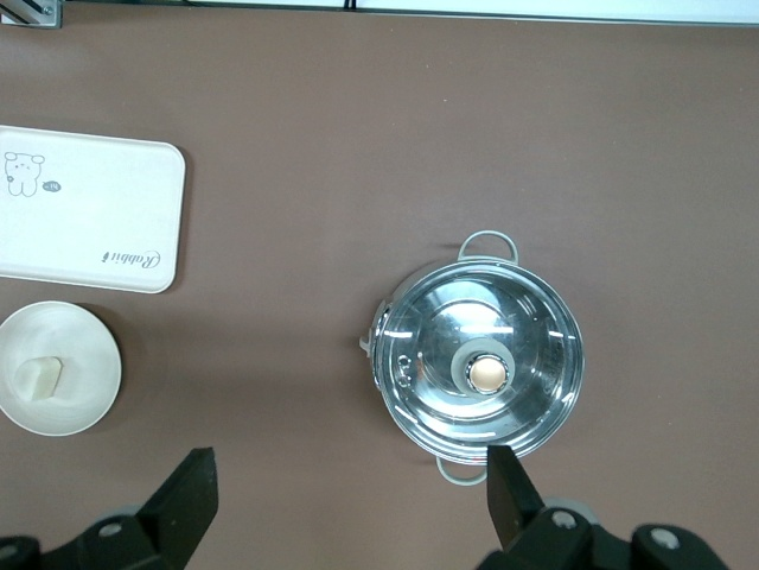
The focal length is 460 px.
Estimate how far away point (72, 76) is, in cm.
67.3
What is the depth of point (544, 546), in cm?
9.4
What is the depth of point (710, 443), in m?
0.66
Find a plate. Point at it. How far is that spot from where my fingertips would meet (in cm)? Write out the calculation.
Where the fingertips would meet: at (352, 454), depth: about 16.4 cm
Plate: at (56, 329), depth: about 67.6 cm
Forward = object depth - fingertip depth = 67.6 - 16.4 = 51.2 cm
Right of the fingertips: about -47.4 cm
Down from the fingertips: about 0.4 cm
Total distance = sqrt(forward^2 + right^2 + down^2) = sqrt(51.2^2 + (-47.4)^2 + 0.4^2) = 69.8 cm
